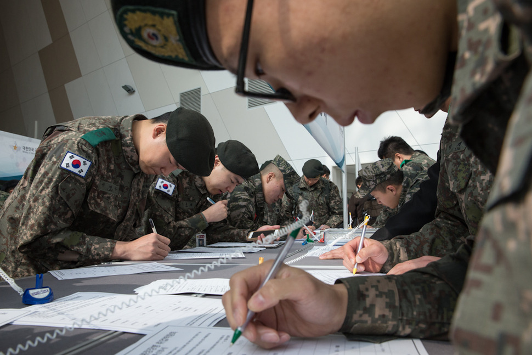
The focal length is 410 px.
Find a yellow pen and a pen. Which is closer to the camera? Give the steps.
Yellow pen: at (361, 241), depth ≈ 82.9 cm
Pen: at (268, 277), depth ≈ 42.9 cm
Comparison: 42.9 < 82.9
Closer: pen
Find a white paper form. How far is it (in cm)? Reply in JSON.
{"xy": [126, 315], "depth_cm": 52.0}
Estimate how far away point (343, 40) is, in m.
0.352
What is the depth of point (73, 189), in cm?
102.5
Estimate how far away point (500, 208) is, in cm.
22.6
